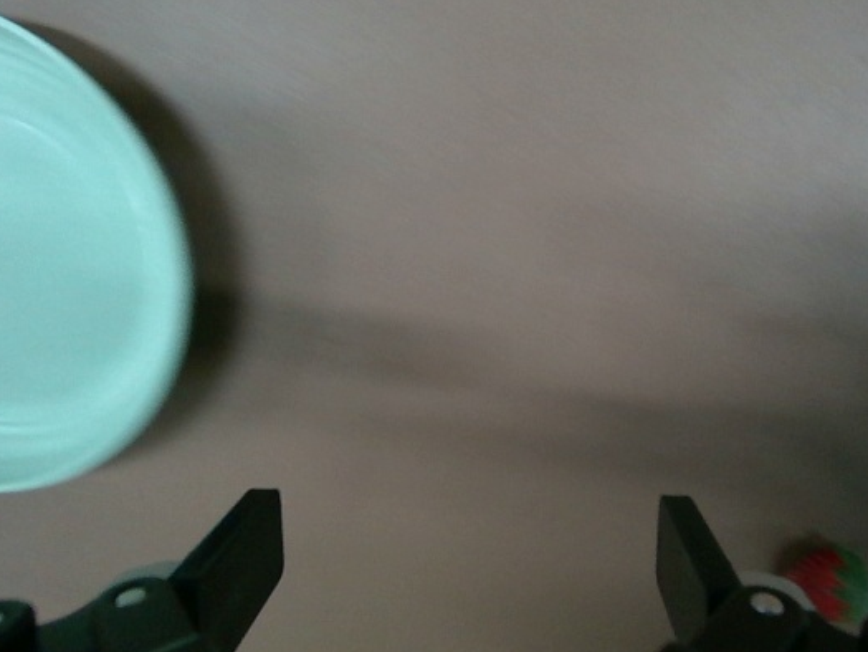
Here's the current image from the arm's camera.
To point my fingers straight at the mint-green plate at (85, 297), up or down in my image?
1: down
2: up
2: up
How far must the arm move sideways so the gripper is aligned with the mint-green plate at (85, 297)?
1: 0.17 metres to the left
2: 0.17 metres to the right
1: 0.17 metres to the left
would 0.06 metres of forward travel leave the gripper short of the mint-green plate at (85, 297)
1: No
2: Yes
2: Yes
